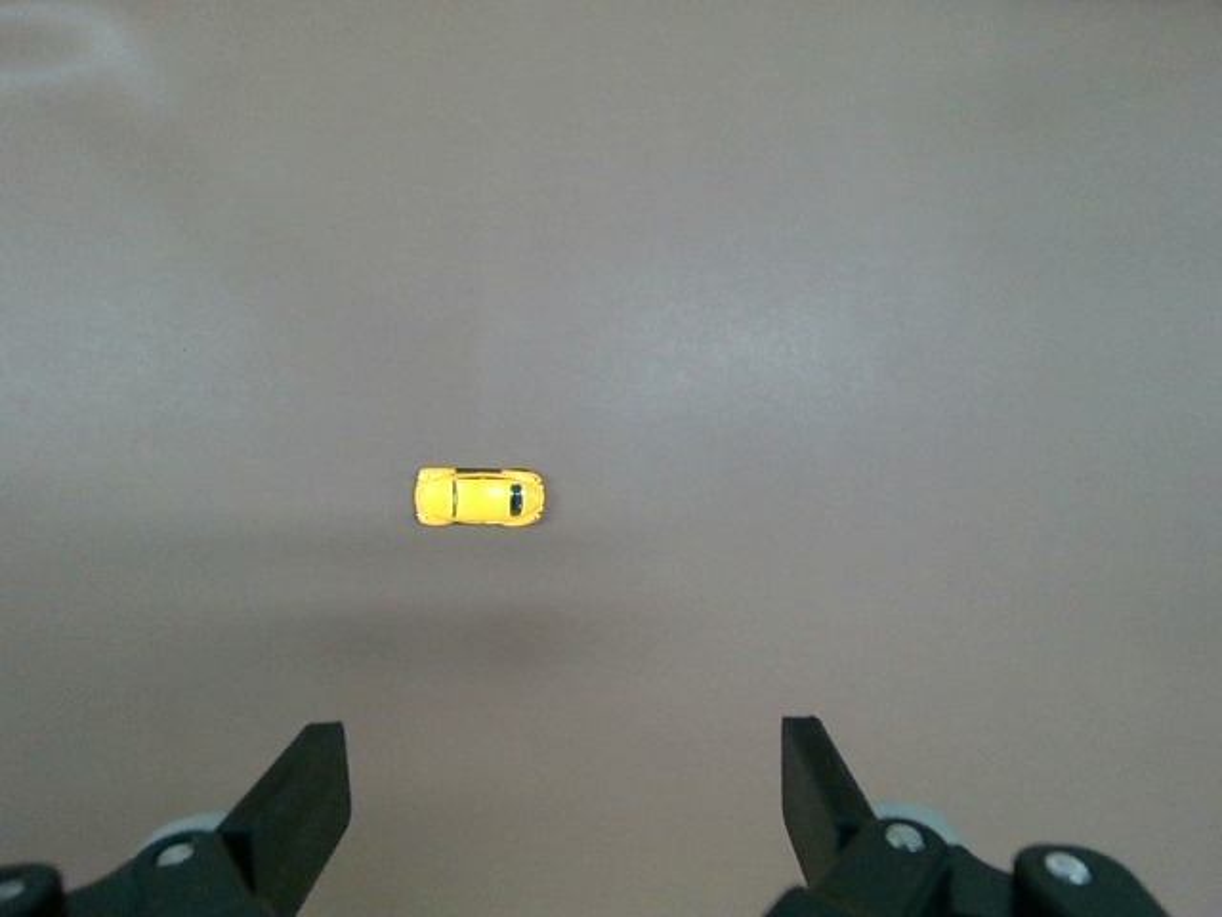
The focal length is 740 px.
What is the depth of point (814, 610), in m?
0.618
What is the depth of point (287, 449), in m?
0.616
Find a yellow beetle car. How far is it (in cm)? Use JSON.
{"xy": [451, 495], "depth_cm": 58.5}
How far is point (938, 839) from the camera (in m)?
0.104
